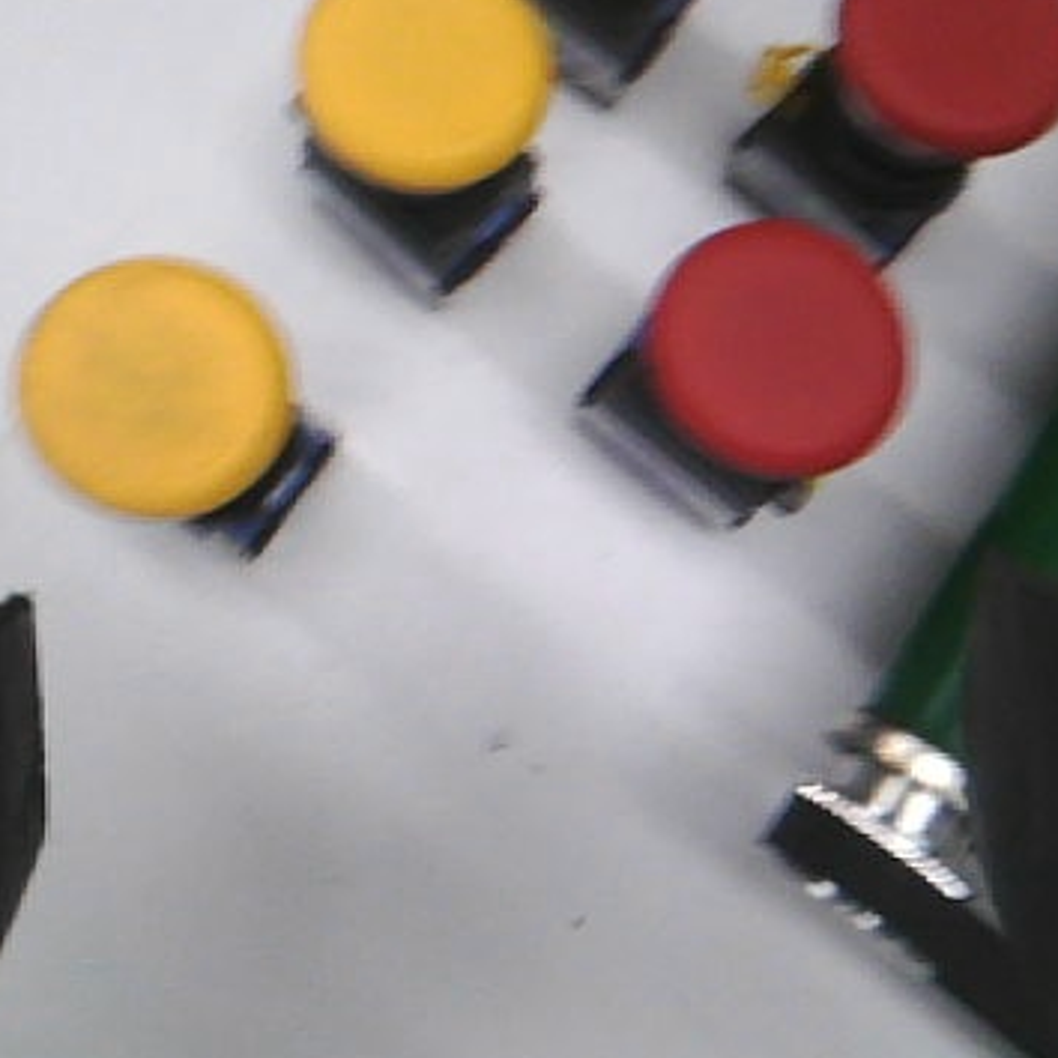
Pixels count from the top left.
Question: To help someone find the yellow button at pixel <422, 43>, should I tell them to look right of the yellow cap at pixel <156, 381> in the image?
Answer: Yes.

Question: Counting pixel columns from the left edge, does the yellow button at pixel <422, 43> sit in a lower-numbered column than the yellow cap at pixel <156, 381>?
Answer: No.

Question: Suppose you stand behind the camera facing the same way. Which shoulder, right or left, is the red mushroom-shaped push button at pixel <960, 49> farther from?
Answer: Left.

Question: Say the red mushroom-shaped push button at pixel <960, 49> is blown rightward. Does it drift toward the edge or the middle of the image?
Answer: The edge.

